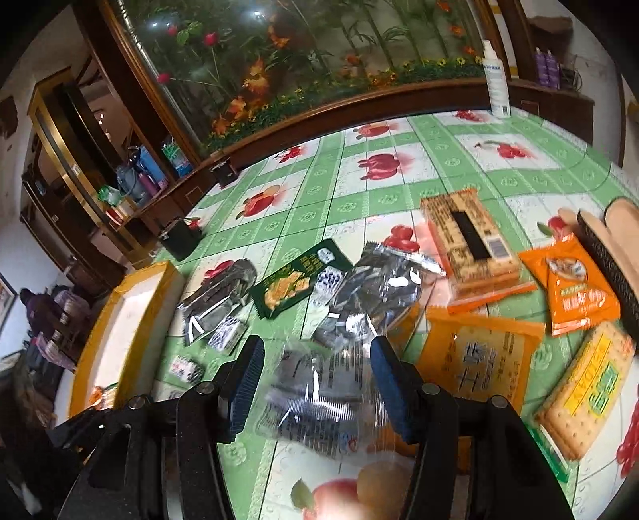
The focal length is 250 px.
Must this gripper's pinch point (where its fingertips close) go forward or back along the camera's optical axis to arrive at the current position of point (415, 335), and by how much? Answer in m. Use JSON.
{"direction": "forward", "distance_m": 0.023}

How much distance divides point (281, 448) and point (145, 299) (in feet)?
1.108

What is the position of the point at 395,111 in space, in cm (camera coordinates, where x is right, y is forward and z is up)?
(38.2, 93.1, 78.2)

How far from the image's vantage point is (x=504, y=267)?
13.1cm

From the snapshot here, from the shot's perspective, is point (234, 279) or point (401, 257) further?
point (234, 279)

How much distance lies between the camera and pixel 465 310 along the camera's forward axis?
137 millimetres

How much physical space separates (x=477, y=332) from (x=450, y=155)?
0.913 feet

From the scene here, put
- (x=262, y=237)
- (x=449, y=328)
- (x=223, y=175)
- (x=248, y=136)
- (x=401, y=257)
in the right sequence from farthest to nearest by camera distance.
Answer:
(x=248, y=136) > (x=223, y=175) > (x=262, y=237) > (x=401, y=257) > (x=449, y=328)

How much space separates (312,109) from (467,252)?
1198 mm

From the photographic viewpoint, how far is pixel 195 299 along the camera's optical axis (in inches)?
9.51

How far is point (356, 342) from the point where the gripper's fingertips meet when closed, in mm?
26

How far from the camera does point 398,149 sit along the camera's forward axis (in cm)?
34.5

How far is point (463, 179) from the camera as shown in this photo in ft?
0.779

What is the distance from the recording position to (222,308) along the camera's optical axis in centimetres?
22.3

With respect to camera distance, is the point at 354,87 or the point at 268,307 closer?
the point at 268,307

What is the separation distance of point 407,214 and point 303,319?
0.147 meters

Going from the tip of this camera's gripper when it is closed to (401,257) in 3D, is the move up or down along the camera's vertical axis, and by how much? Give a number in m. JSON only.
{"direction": "up", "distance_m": 0.050}

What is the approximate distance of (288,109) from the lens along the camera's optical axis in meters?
1.047

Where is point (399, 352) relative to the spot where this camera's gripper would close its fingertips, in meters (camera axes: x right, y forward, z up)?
(0.054, 0.019, -0.013)

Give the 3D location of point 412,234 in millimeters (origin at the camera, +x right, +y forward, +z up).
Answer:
(90, 213, 38)

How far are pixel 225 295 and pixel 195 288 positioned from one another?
0.110 meters

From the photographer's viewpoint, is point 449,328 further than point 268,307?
No

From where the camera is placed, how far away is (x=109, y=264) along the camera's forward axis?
2764 mm

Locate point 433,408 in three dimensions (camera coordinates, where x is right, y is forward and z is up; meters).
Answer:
(0.037, 0.063, -0.042)

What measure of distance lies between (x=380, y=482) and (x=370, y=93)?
1.283m

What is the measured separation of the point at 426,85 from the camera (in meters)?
0.790

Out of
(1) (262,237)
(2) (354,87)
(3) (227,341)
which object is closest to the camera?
(3) (227,341)
